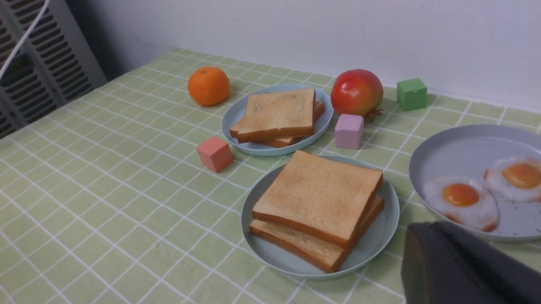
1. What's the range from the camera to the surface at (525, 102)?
About 55 centimeters
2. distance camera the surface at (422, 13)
About 56 centimeters
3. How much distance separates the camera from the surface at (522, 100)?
About 55 centimeters
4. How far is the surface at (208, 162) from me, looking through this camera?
About 57 centimeters
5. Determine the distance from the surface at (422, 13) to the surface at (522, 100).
About 19 centimeters
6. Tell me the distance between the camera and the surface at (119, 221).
About 53 centimeters
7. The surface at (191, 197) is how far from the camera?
About 54 centimeters
